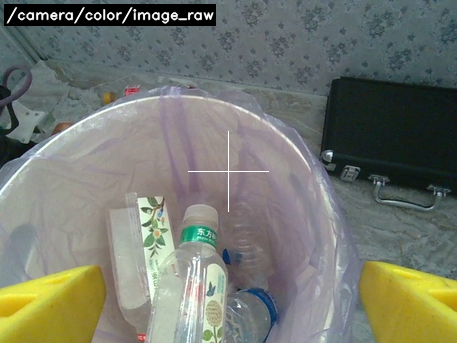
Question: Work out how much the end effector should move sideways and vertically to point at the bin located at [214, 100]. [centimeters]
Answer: left 1.3, up 2.4

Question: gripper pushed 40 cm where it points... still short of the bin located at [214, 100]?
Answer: no

